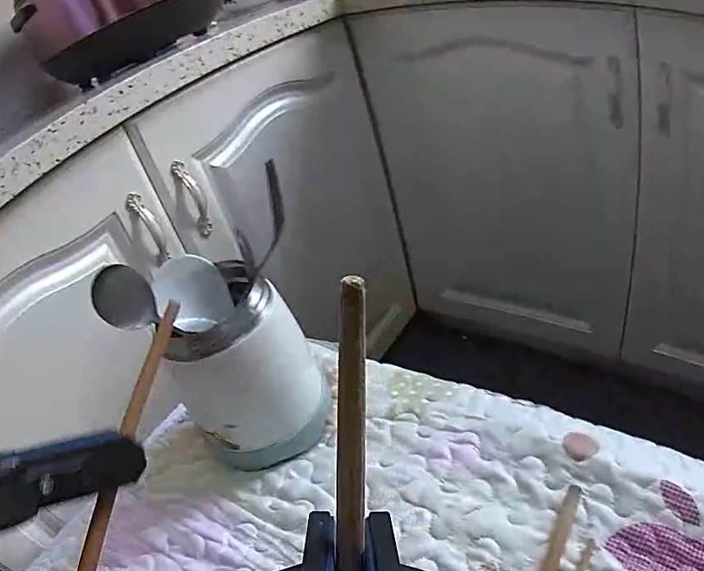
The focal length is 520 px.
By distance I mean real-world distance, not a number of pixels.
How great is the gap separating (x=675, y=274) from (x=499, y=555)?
67.6 centimetres

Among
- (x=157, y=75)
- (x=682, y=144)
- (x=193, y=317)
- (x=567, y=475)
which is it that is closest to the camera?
(x=567, y=475)

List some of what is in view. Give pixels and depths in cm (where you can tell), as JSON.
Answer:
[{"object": "darker chopstick", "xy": [350, 407]}, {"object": "white utensil cup", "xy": [249, 382], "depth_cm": 32.1}]

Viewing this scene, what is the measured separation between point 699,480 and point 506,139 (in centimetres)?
63.9

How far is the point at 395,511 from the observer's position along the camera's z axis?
0.303 metres

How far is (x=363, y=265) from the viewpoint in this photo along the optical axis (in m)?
0.968

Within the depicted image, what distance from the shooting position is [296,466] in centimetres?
35.5

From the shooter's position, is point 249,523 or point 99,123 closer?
point 249,523

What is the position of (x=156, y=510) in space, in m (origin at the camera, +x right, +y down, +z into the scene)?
(-0.151, 0.167, 0.347)

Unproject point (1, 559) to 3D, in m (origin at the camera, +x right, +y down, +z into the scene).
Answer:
(-0.409, 0.292, 0.431)

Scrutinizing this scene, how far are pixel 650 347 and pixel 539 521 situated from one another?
0.727m

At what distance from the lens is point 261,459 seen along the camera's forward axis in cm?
35.4

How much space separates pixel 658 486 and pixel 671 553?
4.3 centimetres

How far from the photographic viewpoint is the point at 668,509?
25.0 centimetres

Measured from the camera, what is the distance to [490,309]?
1.043m

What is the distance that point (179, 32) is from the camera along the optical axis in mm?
640

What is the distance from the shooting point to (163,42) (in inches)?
24.95

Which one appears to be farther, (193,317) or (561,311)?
(561,311)
